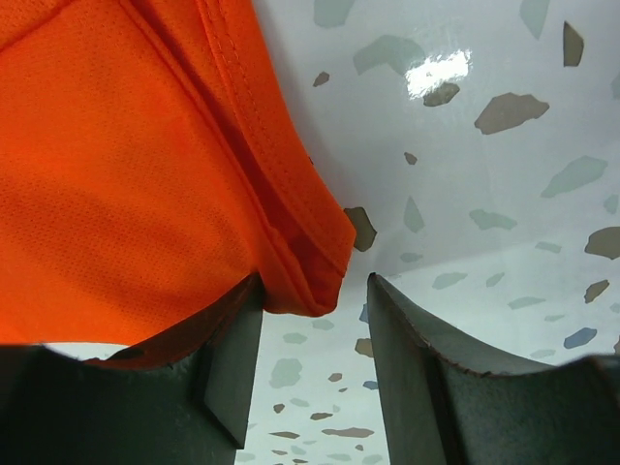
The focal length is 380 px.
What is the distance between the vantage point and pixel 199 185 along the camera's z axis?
0.127 m

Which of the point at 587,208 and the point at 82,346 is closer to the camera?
the point at 587,208

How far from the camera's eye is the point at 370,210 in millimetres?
136

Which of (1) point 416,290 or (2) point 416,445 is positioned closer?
(2) point 416,445

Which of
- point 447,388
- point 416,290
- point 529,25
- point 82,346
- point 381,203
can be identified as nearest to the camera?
point 447,388

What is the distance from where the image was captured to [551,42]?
10.3 cm

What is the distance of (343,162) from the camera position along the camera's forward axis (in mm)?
125

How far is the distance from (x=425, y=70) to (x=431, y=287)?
0.087 m

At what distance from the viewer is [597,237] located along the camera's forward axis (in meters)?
0.142

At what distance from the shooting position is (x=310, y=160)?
0.124 meters

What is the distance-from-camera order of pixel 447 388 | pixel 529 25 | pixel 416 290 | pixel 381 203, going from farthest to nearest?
pixel 416 290 > pixel 381 203 > pixel 529 25 > pixel 447 388

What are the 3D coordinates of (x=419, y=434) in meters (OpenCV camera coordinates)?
(0.021, 0.040, 0.077)

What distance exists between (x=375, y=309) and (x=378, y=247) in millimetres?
25

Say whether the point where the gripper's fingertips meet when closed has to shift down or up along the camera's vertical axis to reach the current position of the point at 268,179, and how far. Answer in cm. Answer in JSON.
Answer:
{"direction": "up", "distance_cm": 3.7}

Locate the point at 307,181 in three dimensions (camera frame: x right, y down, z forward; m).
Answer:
(-0.003, -0.019, 0.126)

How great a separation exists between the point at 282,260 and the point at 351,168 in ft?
0.131

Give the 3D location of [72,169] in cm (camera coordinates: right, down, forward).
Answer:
(-8.2, -2.3, 12.5)

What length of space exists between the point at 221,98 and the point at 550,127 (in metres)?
0.101

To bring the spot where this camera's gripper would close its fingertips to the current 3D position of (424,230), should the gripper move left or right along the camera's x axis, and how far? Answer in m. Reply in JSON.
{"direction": "right", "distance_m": 0.041}

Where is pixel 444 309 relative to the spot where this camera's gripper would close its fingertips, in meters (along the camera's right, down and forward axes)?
(0.057, 0.013, 0.017)

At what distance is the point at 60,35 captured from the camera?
0.102m

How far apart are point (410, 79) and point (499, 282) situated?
93 millimetres

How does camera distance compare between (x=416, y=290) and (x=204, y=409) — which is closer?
(x=204, y=409)

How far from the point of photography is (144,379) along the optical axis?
51mm

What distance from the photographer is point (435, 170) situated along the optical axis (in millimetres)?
127

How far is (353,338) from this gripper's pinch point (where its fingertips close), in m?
0.045

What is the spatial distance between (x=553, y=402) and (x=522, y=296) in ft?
0.452
